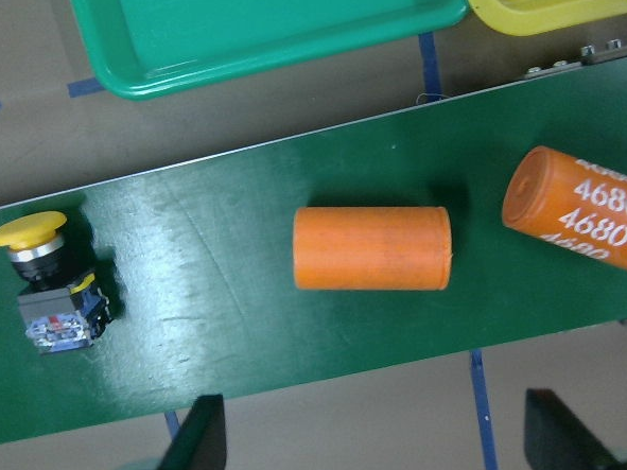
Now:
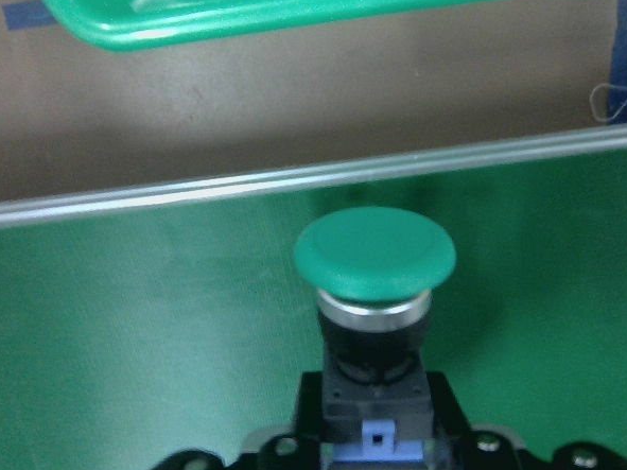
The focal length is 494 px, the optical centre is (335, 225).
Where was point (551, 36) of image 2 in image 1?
[386, 69]
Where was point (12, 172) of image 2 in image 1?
[71, 185]
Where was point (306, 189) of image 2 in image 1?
[244, 154]
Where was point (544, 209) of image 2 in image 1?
[368, 151]
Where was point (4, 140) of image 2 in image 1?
[67, 165]
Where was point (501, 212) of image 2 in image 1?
[346, 156]
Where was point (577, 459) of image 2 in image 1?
on the gripper
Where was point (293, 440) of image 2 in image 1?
on the gripper
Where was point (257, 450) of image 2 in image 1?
on the gripper
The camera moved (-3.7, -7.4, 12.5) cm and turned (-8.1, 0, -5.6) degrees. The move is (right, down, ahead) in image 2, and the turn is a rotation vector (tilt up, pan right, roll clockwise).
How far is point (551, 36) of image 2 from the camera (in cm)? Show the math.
Match in image 1: (386, 69)
Lens distortion: small
Without the rotation = (386, 69) rotated by (8.1, 0, 5.6) degrees = (408, -6)
Shift in x = 408 - 551 = -143 px
Pixels from centre = 408 - 335 = 73 px
Depth = (focal length * move right - pixels from centre * move ahead) / shift = (494 * (-3.7) - 73 * 12.5) / (-143) = (-1827.8 - 912.5) / (-143) = -2740.3 / (-143) = 19.2 cm
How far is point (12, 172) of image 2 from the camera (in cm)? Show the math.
Match in image 1: (71, 185)
Lens distortion: small
Without the rotation = (71, 185) rotated by (8.1, 0, 5.6) degrees = (73, 87)
Shift in y = 87 - 172 = -85 px
Pixels from centre = 87 - 225 = -138 px
Depth = (focal length * move down - pixels from centre * move ahead) / shift = (494 * (-7.4) - (-138) * 12.5) / (-85) = (-3655.6 - (-1725)) / (-85) = -1930.6 / (-85) = 22.7 cm
